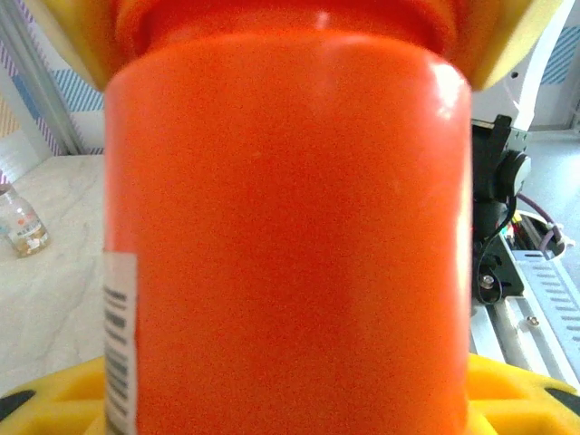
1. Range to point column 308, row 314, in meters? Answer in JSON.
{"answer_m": 0.045}
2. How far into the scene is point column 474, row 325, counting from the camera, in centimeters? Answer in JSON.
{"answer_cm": 33.5}
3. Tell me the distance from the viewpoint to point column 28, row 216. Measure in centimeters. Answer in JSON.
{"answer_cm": 47.8}
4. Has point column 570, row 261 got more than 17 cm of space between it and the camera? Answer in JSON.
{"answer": true}
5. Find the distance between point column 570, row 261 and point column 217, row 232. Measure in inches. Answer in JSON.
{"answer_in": 18.9}
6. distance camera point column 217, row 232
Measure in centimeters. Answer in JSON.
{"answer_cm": 4.5}
